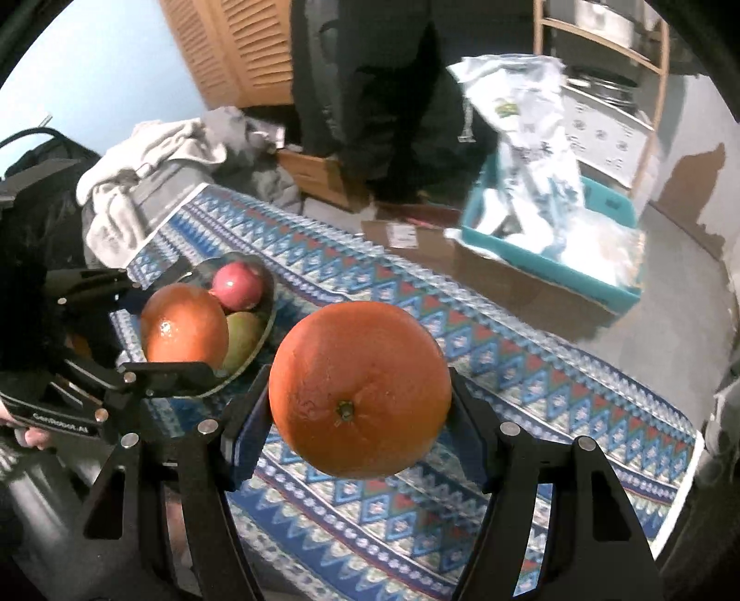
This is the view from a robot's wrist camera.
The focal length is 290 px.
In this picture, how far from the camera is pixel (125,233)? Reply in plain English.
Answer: 20.4 inches.
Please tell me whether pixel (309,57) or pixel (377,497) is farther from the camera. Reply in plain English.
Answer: Looks like pixel (309,57).
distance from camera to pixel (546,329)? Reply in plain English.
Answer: Pixel (546,329) sits about 19.2 inches away.
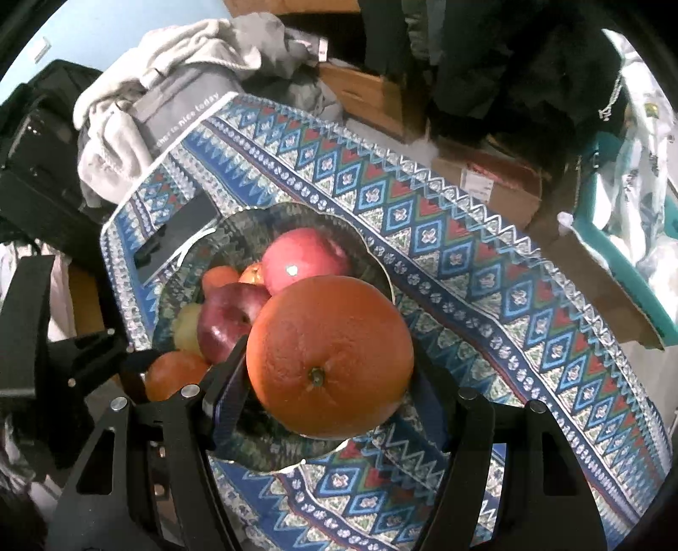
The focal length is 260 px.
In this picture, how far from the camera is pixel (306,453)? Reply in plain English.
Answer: 6.3 inches.
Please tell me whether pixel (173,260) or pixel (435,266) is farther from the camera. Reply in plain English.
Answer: Looks like pixel (173,260).
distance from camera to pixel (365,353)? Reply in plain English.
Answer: Pixel (365,353) sits about 3.1 inches away.
